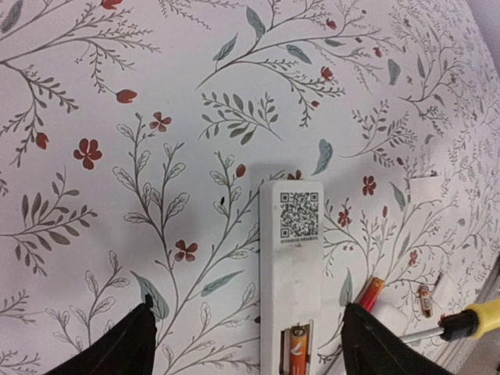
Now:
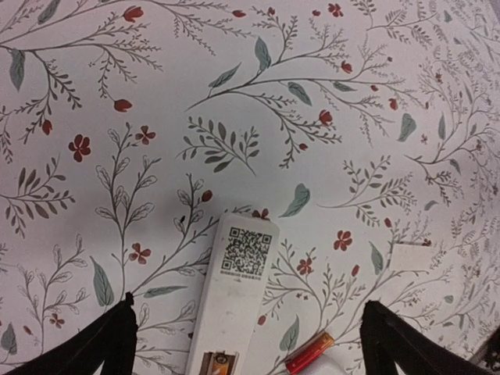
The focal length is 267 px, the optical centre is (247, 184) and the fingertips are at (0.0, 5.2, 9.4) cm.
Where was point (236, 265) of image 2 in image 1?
[293, 230]
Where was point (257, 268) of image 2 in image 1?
[312, 228]
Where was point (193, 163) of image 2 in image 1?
[218, 140]
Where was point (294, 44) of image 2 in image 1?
[281, 9]
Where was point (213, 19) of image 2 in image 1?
out of view
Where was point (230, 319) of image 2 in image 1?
[299, 288]
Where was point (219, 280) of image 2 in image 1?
[281, 251]
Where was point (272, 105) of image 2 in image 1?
[278, 69]
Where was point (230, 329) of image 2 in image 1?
[301, 298]
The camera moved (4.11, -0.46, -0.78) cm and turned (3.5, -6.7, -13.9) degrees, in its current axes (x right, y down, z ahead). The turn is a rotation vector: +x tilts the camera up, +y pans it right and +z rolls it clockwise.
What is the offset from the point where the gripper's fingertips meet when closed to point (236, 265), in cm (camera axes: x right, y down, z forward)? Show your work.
In image 1: (293, 230)
Lens distortion: small
Corrected for the turn = (293, 230) rotated by (-3.5, 6.7, 13.9) degrees = (311, 262)
Parallax in x = 311 − 236 = 75 px
Pixels from centre = 311 − 247 = 64 px
Depth = (focal length × move right − pixels from centre × move ahead) ÷ parallax = (267 × 4.11 − 64 × (-0.78)) ÷ 75 = (1097.37 − (-49.92)) ÷ 75 = 1147.29 ÷ 75 = 15.3 cm
Right of the camera ≈ -0.7 cm
Down from the camera ≈ 4.8 cm
Offset = (right, down, depth) − fingertips = (-0.7, 4.8, 15.3) − (0.0, 5.2, 9.4) = (-0.7, -0.4, 5.9) cm
Would closing now pinch that exact spot? no
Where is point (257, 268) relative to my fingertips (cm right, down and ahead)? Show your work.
In image 1: (312, 228)
Lens distortion: small
Corrected for the turn = (312, 228) rotated by (-3.5, 6.7, 13.9) degrees = (332, 266)
Parallax in x = 332 − 257 = 75 px
Pixels from centre = 332 − 247 = 85 px
Depth = (focal length × move right − pixels from centre × move ahead) ÷ parallax = (267 × 4.11 − 85 × (-0.78)) ÷ 75 = (1097.37 − (-66.3)) ÷ 75 = 1163.67 ÷ 75 = 15.5 cm
Right of the camera ≈ 0.6 cm
Down from the camera ≈ 5.1 cm
Offset = (right, down, depth) − fingertips = (0.6, 5.1, 15.5) − (0.0, 5.2, 9.4) = (0.6, -0.1, 6.1) cm
Would closing now pinch that exact spot? no
